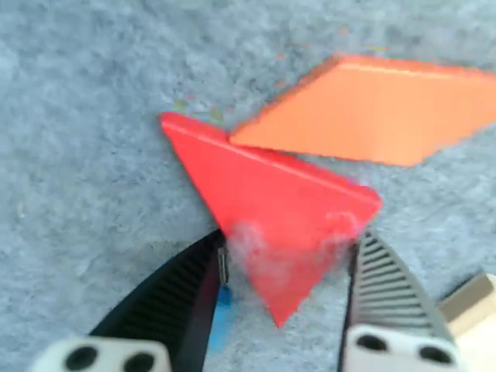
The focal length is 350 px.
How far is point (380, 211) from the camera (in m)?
0.109
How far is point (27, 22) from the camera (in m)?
0.088
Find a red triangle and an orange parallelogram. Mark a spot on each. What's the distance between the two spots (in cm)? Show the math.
Red triangle: at (269, 199), depth ~ 10.5 cm
Orange parallelogram: at (381, 110), depth ~ 8.6 cm
Offset in the image plane ~ 3.5 cm
Depth offset = 10.5 - 8.6 = 1.9 cm
Distance = sqrt(offset in the image plane**2 + depth offset**2) = sqrt(3.5**2 + 1.9**2) = 4.0 cm
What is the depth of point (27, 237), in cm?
12.8
